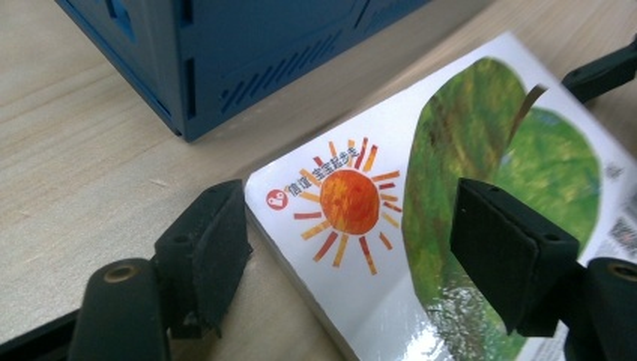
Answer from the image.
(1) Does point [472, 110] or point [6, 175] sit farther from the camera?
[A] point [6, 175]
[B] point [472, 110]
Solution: [B] point [472, 110]
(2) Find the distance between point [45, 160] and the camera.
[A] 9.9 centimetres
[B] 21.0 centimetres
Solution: [A] 9.9 centimetres
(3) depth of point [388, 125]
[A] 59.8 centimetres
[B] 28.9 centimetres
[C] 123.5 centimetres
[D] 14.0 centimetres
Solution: [D] 14.0 centimetres
